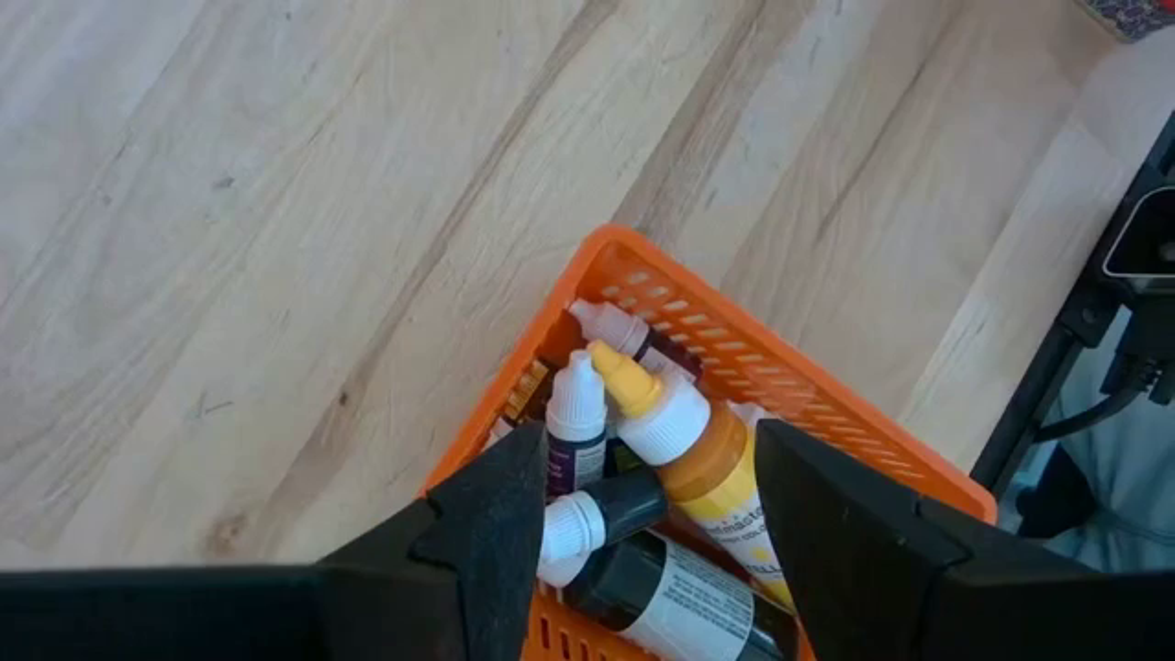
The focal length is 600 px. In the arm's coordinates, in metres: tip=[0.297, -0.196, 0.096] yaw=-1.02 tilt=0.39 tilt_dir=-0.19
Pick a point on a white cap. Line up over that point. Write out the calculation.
White cap: at (577, 406)
Spot straight below the gripper: (571, 390)
Offset right in the image: about 0.001 m
Offset up in the image: about -0.004 m
Image right, in the arm's axes = (cos(yaw), sin(yaw)) = (cos(-1.02), sin(-1.02)) = (0.523, -0.852)
Image up, in the arm's axes = (-sin(yaw), cos(yaw)) = (0.852, 0.523)
Move = offset right * image right + offset up * image up = 0.001 * (0.523, -0.852) + (-0.004) * (0.852, 0.523) = (-0.003, -0.003) m
Goal = tip + move = (0.297, -0.196) + (-0.003, -0.003) = (0.294, -0.199) m
Length of the move = sqrt((-0.003)^2 + (-0.003)^2) = 0.004 m
Already lined up (within 0.02 m)? 0.004 < 0.02, so yes
